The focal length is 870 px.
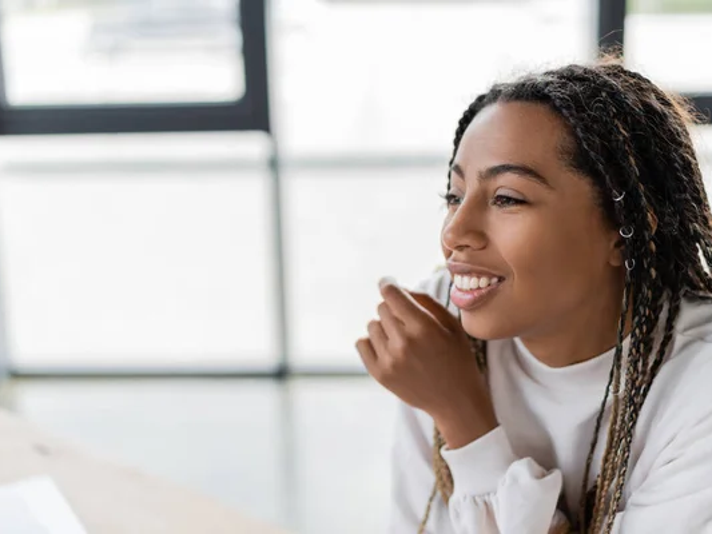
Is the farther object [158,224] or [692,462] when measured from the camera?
[158,224]

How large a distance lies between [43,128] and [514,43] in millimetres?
1595

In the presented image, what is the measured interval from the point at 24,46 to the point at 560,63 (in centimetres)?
237

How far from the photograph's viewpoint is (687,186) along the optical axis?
3.30ft

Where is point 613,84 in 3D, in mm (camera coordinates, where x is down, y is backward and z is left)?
(-212, -1017, -299)

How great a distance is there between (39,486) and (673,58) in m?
2.41

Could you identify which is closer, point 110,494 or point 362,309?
point 110,494

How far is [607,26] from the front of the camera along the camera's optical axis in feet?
8.59

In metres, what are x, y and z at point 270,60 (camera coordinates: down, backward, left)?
(-0.66, -2.78, 0.27)

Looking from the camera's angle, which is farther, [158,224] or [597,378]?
[158,224]

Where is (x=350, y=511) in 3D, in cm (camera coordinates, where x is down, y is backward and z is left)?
(61, -218, 1)

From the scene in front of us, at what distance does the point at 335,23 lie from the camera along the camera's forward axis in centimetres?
295

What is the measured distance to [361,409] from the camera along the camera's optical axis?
2.79 metres

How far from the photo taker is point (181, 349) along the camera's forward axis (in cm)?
324

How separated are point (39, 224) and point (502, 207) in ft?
8.93

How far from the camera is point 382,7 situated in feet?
9.52

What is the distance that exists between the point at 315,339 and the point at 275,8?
1.19 m

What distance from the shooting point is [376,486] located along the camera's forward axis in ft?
7.53

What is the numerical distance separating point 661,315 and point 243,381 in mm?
2171

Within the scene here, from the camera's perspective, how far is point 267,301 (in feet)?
10.9

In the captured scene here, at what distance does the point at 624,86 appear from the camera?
1.03 metres
